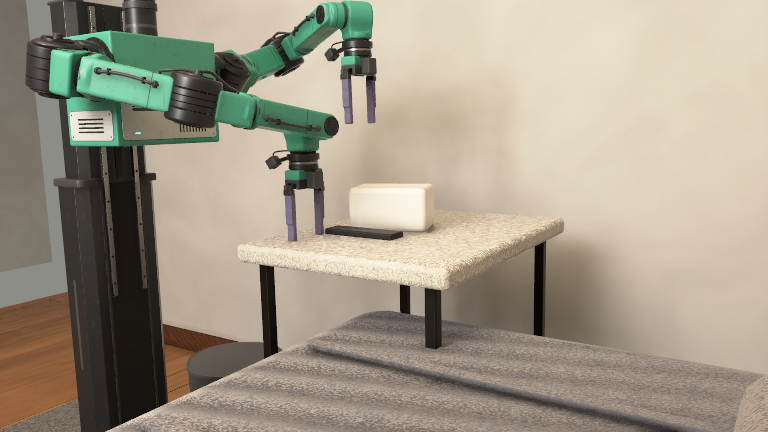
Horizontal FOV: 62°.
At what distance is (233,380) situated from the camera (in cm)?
101.9

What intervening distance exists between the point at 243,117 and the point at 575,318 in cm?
117.9

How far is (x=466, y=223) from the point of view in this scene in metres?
1.541

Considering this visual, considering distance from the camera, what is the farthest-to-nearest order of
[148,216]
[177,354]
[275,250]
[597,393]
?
1. [177,354]
2. [148,216]
3. [275,250]
4. [597,393]

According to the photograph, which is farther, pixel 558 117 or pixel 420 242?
pixel 558 117

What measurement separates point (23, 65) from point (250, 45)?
295.0 centimetres

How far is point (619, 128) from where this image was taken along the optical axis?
1721mm

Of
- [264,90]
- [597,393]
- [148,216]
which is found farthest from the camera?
[264,90]

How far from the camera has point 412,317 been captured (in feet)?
4.344

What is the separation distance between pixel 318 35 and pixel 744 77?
102.9 centimetres

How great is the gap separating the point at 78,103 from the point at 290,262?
0.509 metres

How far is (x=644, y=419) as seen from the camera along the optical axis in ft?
2.728

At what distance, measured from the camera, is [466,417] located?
87.5cm

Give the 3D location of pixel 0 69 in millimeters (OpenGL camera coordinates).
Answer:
(-2620, 1001, -4370)

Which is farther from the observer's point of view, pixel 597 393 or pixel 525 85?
pixel 525 85

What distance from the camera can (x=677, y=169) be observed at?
5.434 ft

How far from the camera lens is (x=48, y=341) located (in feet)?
9.789

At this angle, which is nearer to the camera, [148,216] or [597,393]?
[597,393]

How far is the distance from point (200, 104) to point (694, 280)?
4.314 ft

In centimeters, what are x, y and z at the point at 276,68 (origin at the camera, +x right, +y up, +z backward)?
(-26.4, 36.2, -157.2)

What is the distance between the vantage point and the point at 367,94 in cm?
150.8

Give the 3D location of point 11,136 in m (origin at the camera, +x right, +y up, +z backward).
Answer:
(-2.597, 0.554, -4.458)

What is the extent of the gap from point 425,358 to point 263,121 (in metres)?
0.515
